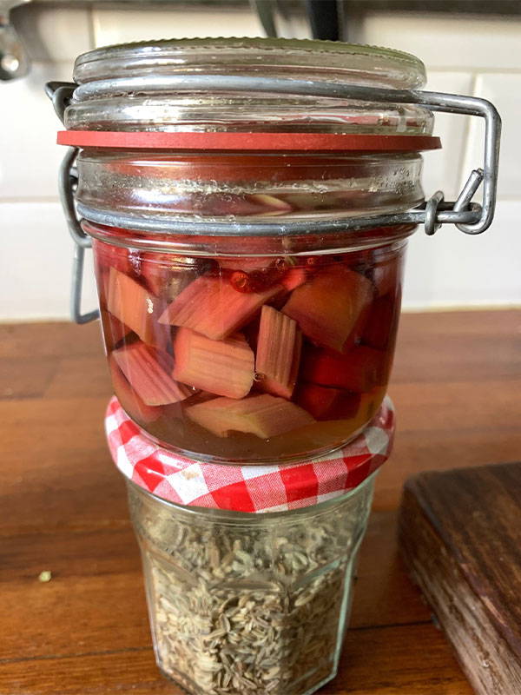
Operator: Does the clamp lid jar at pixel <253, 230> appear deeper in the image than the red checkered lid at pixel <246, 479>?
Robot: no
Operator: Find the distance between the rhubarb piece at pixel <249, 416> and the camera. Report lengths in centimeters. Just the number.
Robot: 26.6
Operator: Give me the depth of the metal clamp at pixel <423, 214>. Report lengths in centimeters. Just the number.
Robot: 26.3
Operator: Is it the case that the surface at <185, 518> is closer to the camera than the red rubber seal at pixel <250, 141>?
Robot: no
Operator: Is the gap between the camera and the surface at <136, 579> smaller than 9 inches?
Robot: no
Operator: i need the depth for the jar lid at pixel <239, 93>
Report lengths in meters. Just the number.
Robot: 0.244
